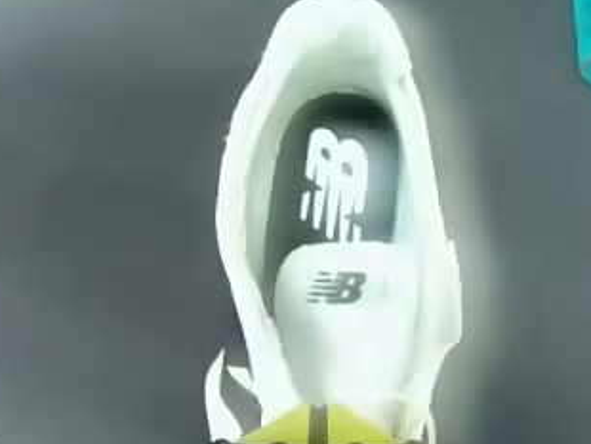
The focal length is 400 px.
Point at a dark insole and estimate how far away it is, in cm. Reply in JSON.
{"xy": [340, 157], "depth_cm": 17.0}
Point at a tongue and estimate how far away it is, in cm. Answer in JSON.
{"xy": [344, 294], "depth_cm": 13.8}
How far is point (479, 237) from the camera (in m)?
0.232
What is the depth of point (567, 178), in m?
0.240
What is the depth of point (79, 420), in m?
0.207
